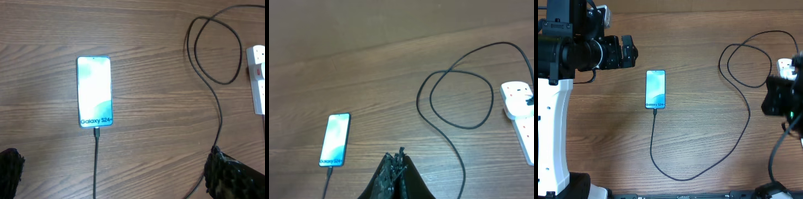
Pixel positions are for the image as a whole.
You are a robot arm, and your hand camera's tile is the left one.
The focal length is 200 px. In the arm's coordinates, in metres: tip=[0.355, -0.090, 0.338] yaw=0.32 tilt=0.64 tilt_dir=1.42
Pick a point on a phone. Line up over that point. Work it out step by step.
Phone: pixel (96, 91)
Going straight down, the gripper lands at: (63, 121)
Offset right in the image: about 0.068 m
Offset up in the image: about 0.066 m
Image right, in the arm's axes = (cos(yaw), sin(yaw)) = (cos(0.32), sin(0.32)) = (0.949, 0.315)
Image up, in the arm's axes = (-sin(yaw), cos(yaw)) = (-0.315, 0.949)
Move = offset right * image right + offset up * image up = 0.068 * (0.949, 0.315) + 0.066 * (-0.315, 0.949) = (0.044, 0.084) m
New position = tip + move = (0.355, -0.090) + (0.044, 0.084) = (0.399, -0.006) m
Length of the move = sqrt(0.044^2 + 0.084^2) = 0.095 m
Lined up before the move (within 0.02 m)? 0.095 >= 0.02, so no
